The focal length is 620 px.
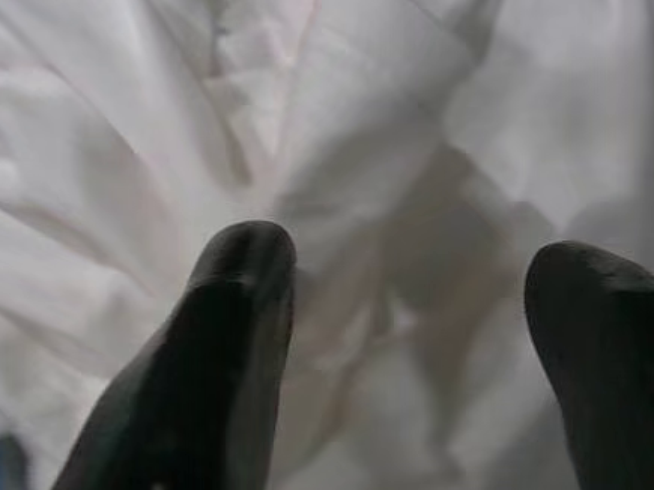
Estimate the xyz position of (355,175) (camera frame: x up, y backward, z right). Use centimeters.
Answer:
(1.4, -12.6, 0.6)

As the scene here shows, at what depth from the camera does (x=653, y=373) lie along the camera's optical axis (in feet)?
0.21

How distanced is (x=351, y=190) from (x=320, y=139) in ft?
0.04

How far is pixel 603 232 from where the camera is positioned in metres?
0.16

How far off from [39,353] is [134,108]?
7.3 cm

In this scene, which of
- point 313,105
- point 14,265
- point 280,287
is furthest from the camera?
point 14,265

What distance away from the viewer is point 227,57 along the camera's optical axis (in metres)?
0.16

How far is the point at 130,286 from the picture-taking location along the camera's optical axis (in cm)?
14.8

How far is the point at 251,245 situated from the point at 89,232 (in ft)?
0.23

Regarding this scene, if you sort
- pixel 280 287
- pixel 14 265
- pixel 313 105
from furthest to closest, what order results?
1. pixel 14 265
2. pixel 313 105
3. pixel 280 287

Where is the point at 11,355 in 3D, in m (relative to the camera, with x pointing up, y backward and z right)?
(-0.029, -0.170, -0.084)

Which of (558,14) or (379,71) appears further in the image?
(558,14)

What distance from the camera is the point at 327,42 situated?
0.13 meters

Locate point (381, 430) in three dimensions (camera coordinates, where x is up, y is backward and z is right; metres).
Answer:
(-0.044, -0.145, 0.013)

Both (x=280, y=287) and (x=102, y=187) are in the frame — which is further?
(x=102, y=187)

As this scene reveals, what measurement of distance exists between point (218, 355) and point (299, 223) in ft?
0.20

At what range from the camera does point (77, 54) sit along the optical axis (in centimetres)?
15.3

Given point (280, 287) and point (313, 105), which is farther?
point (313, 105)

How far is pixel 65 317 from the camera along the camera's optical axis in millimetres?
155

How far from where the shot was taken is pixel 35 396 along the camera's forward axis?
0.555 ft

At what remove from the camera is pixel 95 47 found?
0.503 feet

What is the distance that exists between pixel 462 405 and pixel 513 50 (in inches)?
3.76

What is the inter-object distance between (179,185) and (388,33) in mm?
56
